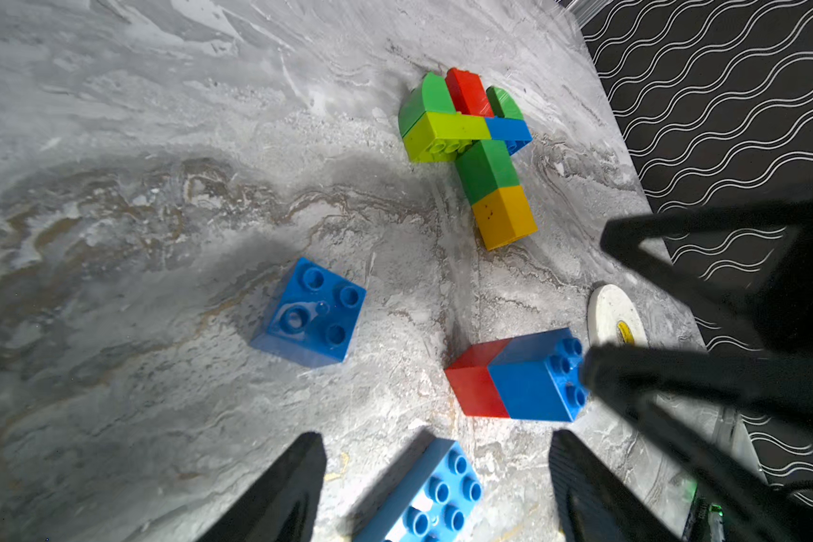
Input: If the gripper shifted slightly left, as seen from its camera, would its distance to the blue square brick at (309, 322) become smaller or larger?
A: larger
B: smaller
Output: B
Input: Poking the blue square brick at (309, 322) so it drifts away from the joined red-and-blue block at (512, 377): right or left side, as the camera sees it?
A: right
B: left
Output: A
